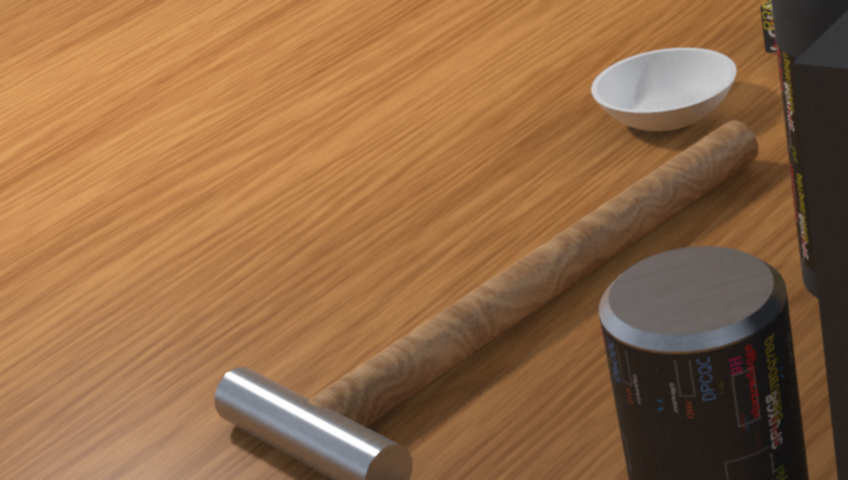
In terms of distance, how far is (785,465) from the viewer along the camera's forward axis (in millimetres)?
623

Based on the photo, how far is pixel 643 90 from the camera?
102.8 cm

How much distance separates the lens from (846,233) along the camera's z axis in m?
0.549

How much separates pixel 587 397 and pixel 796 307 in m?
0.111

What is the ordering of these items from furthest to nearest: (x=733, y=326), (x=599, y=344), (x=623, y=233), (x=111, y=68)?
(x=111, y=68), (x=623, y=233), (x=599, y=344), (x=733, y=326)

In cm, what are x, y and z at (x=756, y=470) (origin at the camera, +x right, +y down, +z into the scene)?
(11.7, 8.1, 61.5)

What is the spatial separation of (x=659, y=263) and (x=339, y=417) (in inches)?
7.53

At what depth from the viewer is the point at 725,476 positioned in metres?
0.614

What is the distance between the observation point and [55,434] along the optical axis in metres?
0.845

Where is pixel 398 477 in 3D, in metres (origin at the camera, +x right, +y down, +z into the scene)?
(-0.011, 0.101, 0.745)

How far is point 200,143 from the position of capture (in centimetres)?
110.7

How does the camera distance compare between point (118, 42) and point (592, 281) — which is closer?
point (592, 281)

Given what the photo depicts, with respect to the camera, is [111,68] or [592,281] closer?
[592,281]

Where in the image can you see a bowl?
(665, 87)

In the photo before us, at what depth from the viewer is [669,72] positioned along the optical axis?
1.029m

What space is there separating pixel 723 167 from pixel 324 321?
0.731 feet

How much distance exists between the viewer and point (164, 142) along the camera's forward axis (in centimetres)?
112.0

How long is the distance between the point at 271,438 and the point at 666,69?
1.240 feet
